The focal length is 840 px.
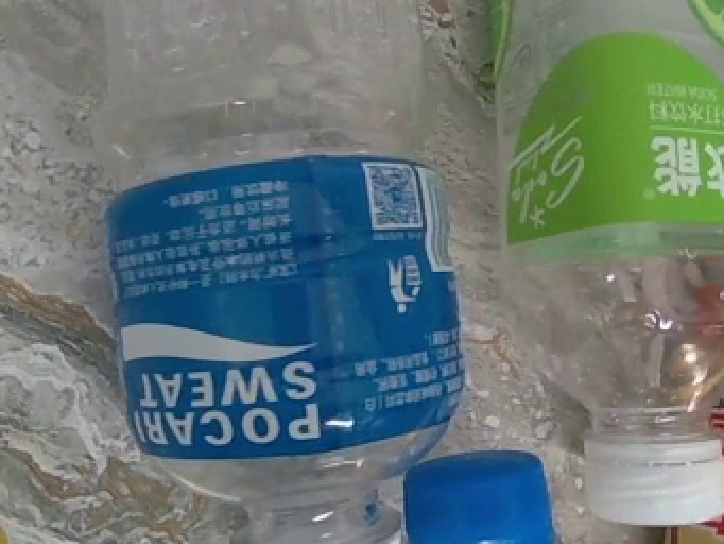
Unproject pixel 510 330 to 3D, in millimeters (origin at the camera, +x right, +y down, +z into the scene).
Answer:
(39, 15, 218)

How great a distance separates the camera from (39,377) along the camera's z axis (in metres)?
0.175

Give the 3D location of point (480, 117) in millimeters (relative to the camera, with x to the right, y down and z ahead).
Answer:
(32, -41, 220)

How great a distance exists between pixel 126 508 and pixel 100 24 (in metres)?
0.105

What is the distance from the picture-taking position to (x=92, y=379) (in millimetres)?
179

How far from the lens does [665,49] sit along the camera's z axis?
0.173 metres

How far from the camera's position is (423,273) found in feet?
0.470

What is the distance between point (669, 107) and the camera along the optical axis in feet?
0.563

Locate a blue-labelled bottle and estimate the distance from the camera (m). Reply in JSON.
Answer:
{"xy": [283, 307], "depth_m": 0.132}

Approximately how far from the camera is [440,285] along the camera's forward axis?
0.147m

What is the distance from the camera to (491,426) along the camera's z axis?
0.213 meters

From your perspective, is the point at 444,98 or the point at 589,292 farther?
the point at 444,98

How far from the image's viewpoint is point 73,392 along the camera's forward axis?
0.177m

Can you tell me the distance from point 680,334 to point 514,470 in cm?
4.7

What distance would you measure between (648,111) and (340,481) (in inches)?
3.88

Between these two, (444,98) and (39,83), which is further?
(444,98)

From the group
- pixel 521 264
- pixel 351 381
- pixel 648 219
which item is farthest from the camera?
pixel 521 264
